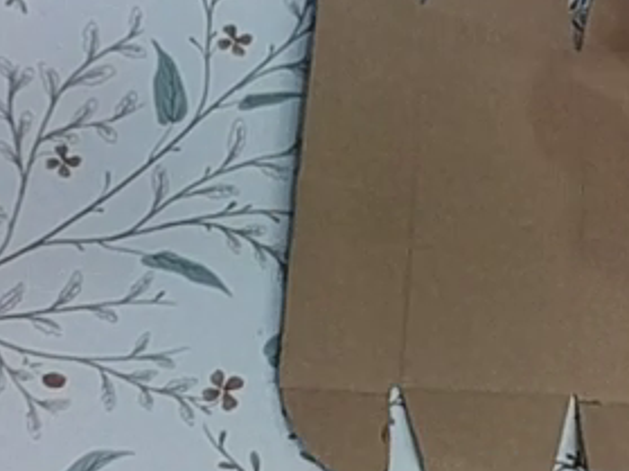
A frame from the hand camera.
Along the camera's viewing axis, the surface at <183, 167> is 29 cm out.
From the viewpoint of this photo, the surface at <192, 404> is 28 cm away.
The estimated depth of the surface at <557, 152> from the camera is 36 cm.
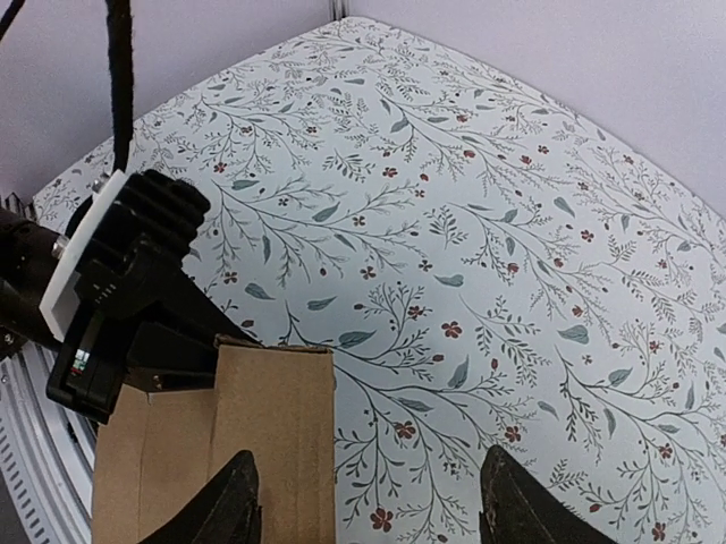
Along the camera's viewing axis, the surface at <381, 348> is 32 cm out.
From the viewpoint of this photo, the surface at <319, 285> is 35 cm away.
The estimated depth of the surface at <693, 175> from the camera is 41 cm.
